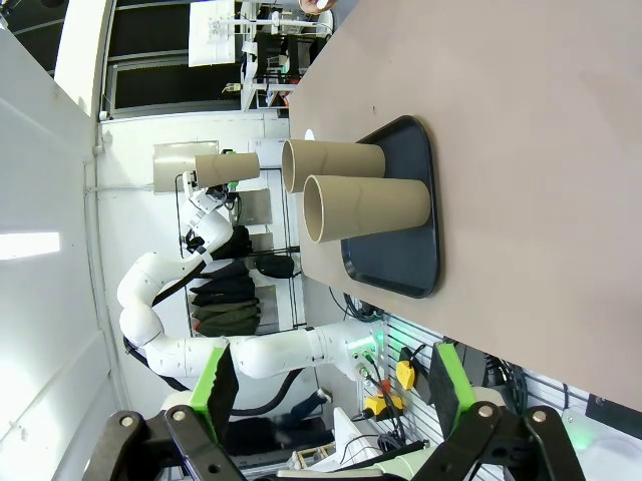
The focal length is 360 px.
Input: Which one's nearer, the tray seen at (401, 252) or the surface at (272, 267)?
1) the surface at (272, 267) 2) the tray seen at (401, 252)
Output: 2) the tray seen at (401, 252)
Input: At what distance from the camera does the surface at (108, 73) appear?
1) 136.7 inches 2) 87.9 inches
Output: 1) 136.7 inches
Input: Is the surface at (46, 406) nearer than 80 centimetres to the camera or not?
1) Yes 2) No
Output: 2) No
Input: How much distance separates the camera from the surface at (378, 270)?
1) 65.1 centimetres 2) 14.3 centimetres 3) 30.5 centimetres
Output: 1) 65.1 centimetres
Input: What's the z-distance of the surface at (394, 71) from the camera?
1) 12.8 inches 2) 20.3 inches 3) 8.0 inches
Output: 2) 20.3 inches
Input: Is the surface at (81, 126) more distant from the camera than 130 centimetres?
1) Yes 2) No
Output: 1) Yes
